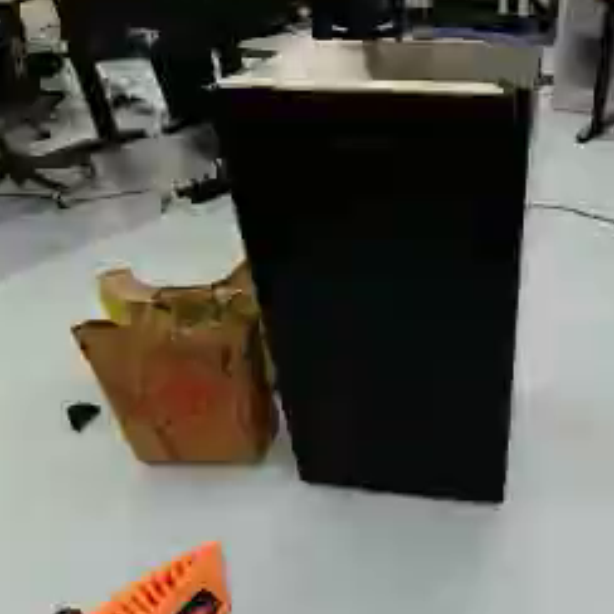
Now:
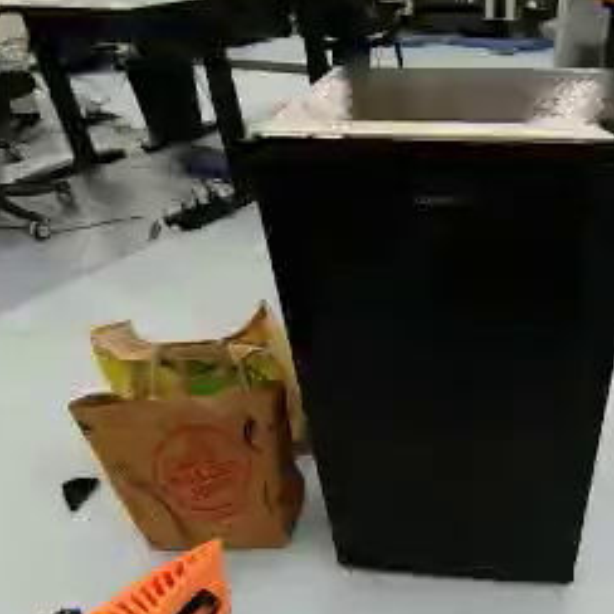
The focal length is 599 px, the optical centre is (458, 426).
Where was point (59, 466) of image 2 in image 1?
[65, 394]
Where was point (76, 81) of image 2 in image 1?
[104, 66]
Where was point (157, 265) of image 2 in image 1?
[166, 231]
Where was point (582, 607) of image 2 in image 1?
[522, 528]
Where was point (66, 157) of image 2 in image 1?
[91, 134]
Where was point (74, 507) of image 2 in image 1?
[77, 427]
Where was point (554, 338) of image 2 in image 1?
[468, 268]
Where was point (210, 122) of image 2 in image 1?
hidden
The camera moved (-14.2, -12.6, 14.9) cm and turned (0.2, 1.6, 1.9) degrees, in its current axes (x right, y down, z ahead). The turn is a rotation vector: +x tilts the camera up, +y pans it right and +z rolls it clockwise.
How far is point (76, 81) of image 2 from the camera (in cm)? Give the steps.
Same point in image 1: (104, 66)
Lens distortion: small
Corrected for the turn = (104, 66) rotated by (-0.2, -1.6, -1.9) degrees = (70, 75)
Parallax in x = 70 - 76 = -6 px, too small to triangulate
Estimated depth ~ 460.0 cm
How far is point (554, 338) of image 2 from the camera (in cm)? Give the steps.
Same point in image 1: (468, 268)
Lens distortion: small
Corrected for the turn = (468, 268) rotated by (-0.2, -1.6, -1.9) degrees = (446, 270)
Parallax in x = 446 - 554 = -108 px
Pixels from centre = 446 - 458 = -12 px
Depth = (focal length * move right - pixels from centre * move ahead) / parallax = (599 * (-14.2) - (-12) * 14.9) / (-108) = (-8505.8 - (-178.8)) / (-108) = -8327 / (-108) = 77.1 cm
